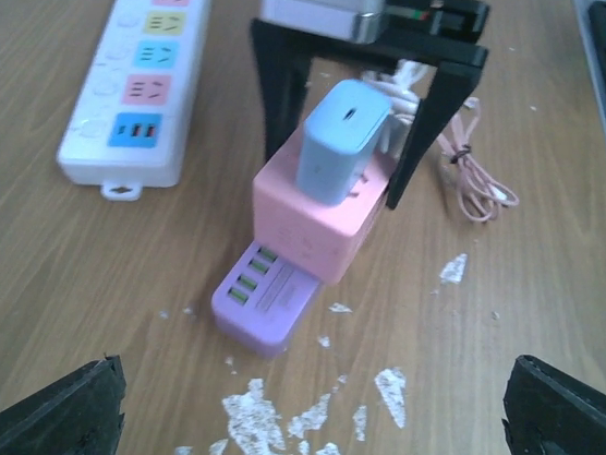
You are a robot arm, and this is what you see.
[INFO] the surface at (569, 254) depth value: 31.1 cm
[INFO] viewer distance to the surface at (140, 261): 29.0 cm
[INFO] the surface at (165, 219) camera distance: 30.8 cm
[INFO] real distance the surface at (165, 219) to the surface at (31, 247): 9.0 cm
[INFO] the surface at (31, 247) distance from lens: 29.1 cm
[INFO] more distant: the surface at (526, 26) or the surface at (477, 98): the surface at (526, 26)
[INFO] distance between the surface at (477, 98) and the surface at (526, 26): 14.1 cm
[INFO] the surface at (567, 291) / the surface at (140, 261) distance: 29.7 cm
